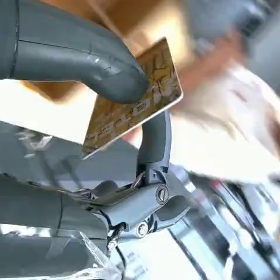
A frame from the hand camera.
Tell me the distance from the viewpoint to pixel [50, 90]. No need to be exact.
about 11 inches

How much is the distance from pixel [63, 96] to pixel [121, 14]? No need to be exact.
about 4 inches

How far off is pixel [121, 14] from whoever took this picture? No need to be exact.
about 11 inches

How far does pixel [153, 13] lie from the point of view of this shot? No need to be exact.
about 11 inches

